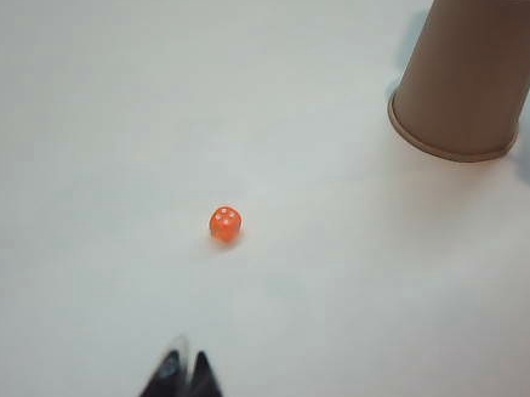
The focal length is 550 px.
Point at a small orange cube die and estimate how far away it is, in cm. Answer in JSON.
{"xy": [226, 219], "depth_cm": 25.8}
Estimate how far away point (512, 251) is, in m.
0.260
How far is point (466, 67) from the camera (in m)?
0.269
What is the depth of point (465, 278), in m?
0.250
